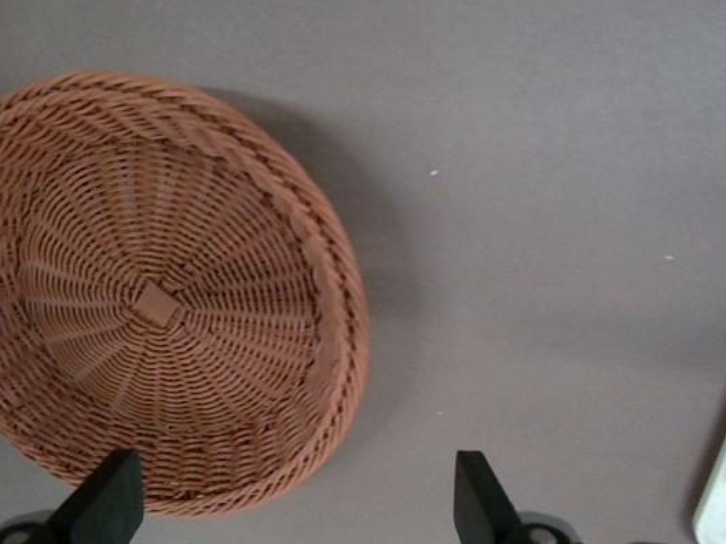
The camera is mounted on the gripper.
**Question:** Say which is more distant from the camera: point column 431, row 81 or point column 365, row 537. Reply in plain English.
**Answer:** When point column 431, row 81 and point column 365, row 537 are compared by camera distance, the farther is point column 365, row 537.

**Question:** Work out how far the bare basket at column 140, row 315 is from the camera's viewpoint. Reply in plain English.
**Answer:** The estimated depth of the bare basket at column 140, row 315 from the camera is 362 mm.

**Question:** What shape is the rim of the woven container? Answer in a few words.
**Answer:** Round, like a circle

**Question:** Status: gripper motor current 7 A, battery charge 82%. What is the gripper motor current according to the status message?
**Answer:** The gripper motor current is 7 A.

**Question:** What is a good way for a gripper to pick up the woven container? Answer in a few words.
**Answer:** Gently pinch its rim

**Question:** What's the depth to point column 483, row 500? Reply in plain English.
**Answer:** In this image, the depth of point column 483, row 500 is roughly 119 mm.

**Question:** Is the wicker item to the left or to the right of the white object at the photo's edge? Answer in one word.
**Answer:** Left

